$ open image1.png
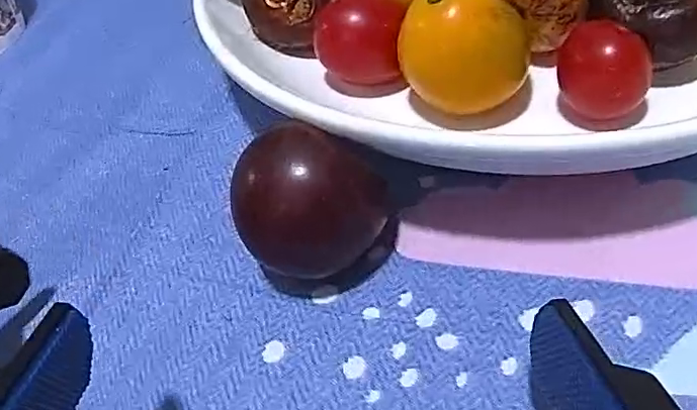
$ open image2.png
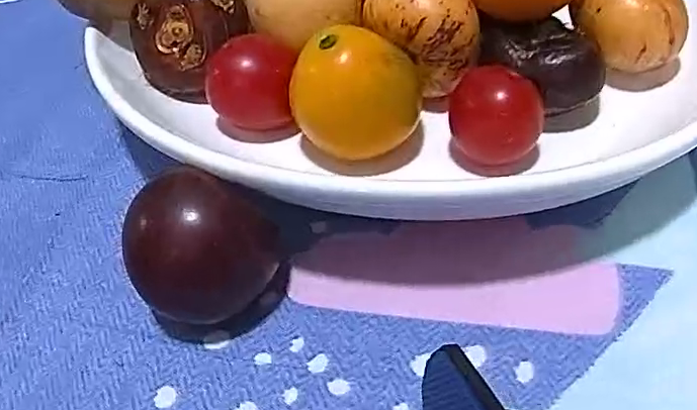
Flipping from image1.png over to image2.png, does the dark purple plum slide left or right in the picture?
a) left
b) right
a
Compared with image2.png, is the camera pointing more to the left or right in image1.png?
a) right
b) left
b
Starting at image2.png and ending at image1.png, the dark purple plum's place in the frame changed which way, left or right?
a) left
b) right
b
